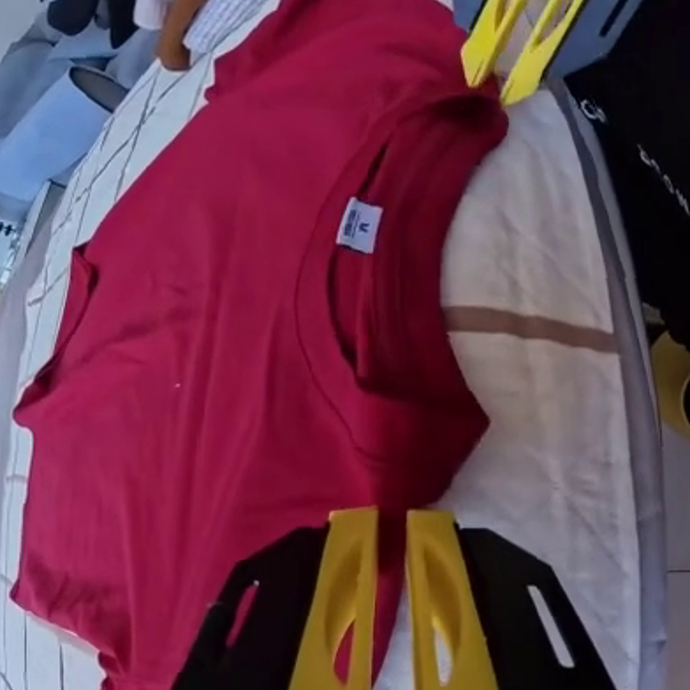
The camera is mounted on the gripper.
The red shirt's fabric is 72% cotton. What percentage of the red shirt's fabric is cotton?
72%

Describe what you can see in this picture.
A red shirt lies spread on a pale, line-patterned cloth, with yellow-and-black gripper fingers at the bottom edge and another pair of yellow tips near the top.

How much distance separates the camera from the spot at (562, 416), in centimeters? Round it.
19 centimetres.

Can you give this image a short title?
Gripper Over a Red Garment

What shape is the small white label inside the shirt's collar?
Roughly rectangular

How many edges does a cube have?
12 edges

